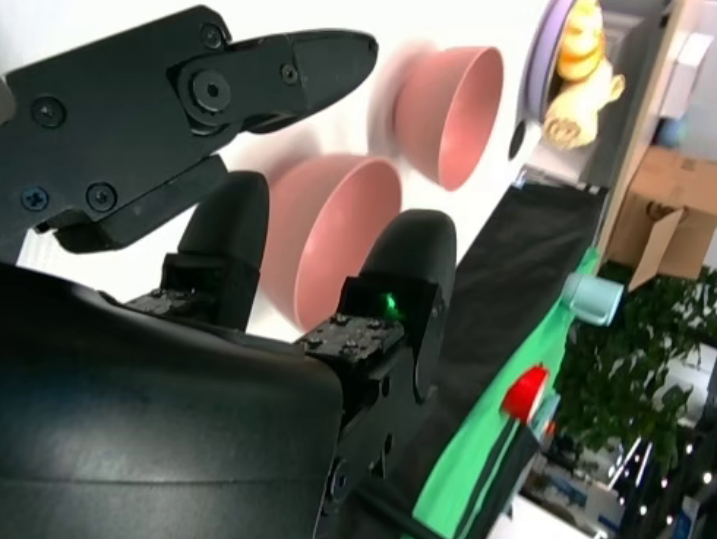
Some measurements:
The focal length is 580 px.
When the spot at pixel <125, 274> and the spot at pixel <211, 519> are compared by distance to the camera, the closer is the spot at pixel <211, 519>.
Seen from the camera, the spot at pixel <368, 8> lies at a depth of 373 mm.
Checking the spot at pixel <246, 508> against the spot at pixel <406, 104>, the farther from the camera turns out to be the spot at pixel <406, 104>.
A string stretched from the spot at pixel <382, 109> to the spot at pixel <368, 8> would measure 89 mm.
